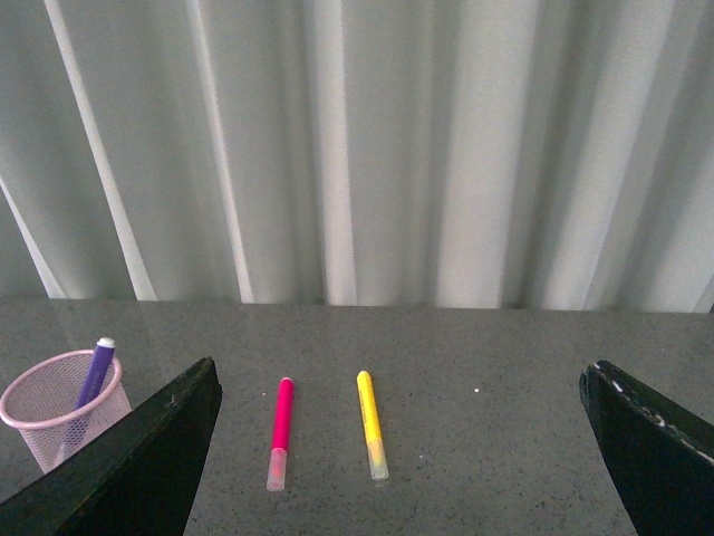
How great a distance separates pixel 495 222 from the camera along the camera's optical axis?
576 millimetres

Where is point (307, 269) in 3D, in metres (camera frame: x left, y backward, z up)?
(0.077, -0.684, 0.006)

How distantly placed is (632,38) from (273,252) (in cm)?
50.0

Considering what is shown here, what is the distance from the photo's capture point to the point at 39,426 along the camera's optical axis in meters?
0.34

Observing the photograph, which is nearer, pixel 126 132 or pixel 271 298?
pixel 126 132

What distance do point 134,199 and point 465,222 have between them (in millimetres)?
440

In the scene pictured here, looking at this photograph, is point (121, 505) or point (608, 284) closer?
point (121, 505)

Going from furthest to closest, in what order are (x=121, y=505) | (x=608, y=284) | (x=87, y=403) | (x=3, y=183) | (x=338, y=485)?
1. (x=608, y=284)
2. (x=3, y=183)
3. (x=338, y=485)
4. (x=87, y=403)
5. (x=121, y=505)

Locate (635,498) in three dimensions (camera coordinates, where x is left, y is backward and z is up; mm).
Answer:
(-52, -83, -42)

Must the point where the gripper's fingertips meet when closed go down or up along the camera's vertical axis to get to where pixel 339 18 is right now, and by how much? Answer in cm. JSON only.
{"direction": "up", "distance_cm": 29.3}

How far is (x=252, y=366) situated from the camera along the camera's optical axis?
0.54m

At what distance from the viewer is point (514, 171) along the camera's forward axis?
54.1 cm

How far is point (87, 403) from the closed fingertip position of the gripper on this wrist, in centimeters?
35.7

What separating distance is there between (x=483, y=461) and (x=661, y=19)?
1.561ft

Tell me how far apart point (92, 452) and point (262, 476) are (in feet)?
1.23

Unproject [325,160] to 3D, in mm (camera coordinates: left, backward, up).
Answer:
(41, -567, 144)

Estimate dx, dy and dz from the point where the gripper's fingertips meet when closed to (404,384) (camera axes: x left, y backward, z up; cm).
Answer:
(-4.6, -40.8, -10.5)

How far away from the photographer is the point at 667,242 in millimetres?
604

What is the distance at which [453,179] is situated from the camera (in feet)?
1.85

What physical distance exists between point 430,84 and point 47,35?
0.45 m

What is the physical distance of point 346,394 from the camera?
496mm

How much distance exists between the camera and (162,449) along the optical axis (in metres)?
0.08

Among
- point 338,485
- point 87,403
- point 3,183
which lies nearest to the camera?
point 87,403

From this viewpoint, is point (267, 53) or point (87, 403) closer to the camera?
point (87, 403)

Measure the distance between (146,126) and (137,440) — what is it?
0.58m

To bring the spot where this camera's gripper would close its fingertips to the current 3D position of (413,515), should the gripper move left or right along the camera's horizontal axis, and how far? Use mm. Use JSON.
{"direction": "right", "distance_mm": 39}

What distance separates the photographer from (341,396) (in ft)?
1.62
